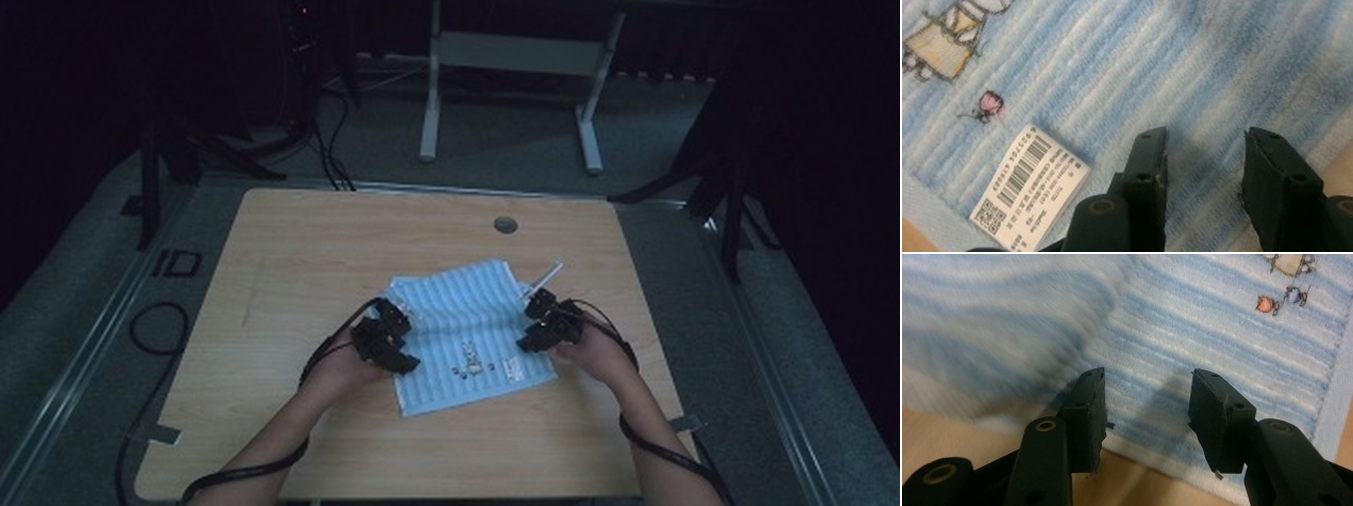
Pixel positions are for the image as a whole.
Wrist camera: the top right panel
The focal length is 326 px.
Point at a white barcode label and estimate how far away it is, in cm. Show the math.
Location: (1029, 187)
Edge pixels: (993, 238), (1060, 145)
Apparent size = √((1060 − 993)² + (238 − 145)²) = 115 px
Real size ≈ 4.1 cm
Depth = focal length × real size / apparent size = 326 × 4.1 / 115 = 11.6 cm
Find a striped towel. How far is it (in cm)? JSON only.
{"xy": [1173, 52], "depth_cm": 11.7}
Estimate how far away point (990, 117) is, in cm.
11.8
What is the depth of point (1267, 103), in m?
0.115
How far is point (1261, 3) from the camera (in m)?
0.115
